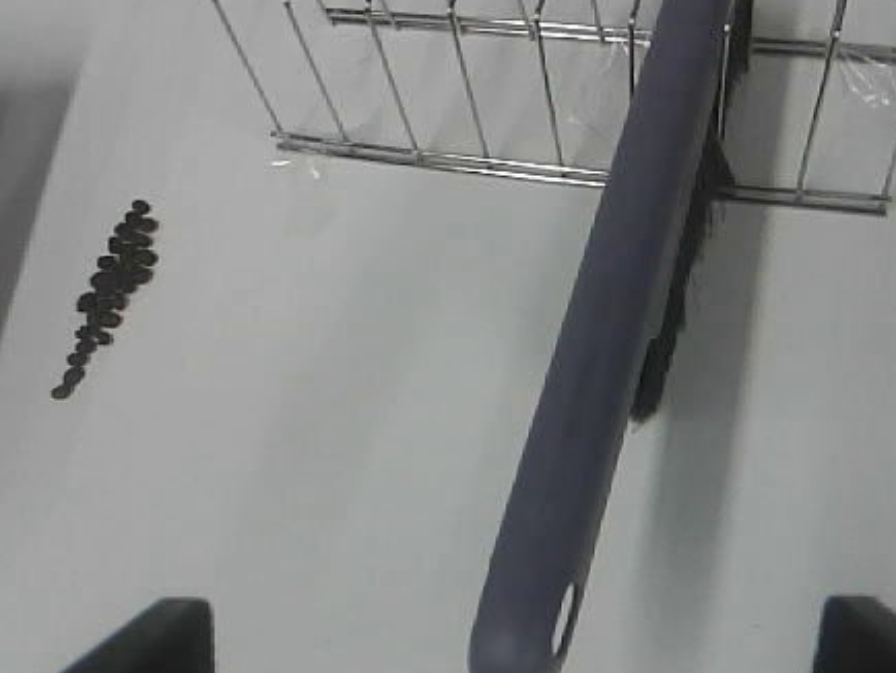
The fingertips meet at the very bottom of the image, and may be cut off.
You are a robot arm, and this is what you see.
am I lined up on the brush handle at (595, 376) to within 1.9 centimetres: nope
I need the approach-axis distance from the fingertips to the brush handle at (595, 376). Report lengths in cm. Around 20.7 centimetres to go.
